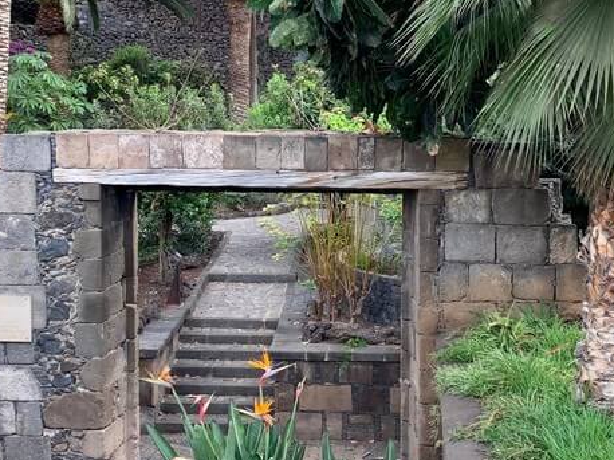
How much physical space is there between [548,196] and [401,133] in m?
1.12

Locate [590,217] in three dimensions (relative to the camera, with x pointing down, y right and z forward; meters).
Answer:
(-0.07, 1.56, 5.27)

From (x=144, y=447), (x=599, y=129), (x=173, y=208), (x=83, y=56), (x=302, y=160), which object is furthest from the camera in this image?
(x=83, y=56)

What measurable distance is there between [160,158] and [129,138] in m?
0.27

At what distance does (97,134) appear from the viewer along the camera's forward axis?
265 inches

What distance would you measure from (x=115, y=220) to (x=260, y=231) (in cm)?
952

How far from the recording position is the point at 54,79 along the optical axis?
15.5m

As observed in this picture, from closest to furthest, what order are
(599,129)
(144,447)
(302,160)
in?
(599,129)
(302,160)
(144,447)

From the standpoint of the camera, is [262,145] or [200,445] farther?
[262,145]

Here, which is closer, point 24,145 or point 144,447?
point 24,145

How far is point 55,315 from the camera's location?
7106mm

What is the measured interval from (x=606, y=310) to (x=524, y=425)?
2.66ft

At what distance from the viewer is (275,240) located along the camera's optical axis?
601 inches

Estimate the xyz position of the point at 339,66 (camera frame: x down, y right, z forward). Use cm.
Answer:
(-102, 20, 592)

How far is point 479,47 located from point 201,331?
6814 millimetres

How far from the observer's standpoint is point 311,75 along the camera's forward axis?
15.4m

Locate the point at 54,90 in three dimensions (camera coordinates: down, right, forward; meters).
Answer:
(-2.26, -4.09, 15.60)

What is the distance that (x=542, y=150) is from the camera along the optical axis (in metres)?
6.04

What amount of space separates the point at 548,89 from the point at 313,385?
6.36 meters

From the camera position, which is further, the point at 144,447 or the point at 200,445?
the point at 144,447

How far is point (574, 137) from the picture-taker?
492 centimetres

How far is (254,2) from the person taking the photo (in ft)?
18.8

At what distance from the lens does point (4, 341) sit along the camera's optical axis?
7119 millimetres
